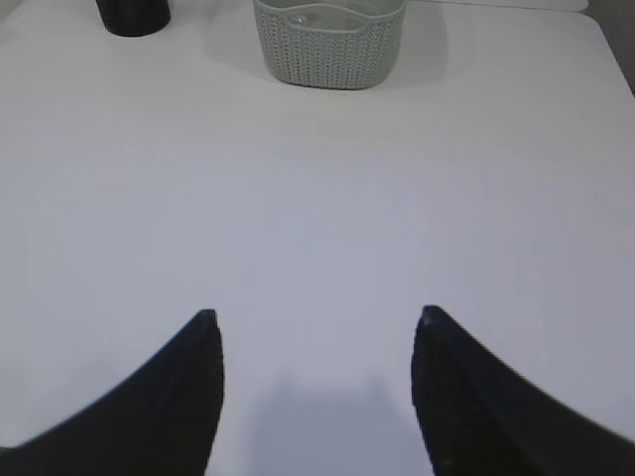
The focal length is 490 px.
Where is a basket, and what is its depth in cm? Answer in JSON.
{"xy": [327, 51], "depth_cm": 47.8}
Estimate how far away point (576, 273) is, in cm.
39.1
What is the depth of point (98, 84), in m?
0.52
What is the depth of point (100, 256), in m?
0.39
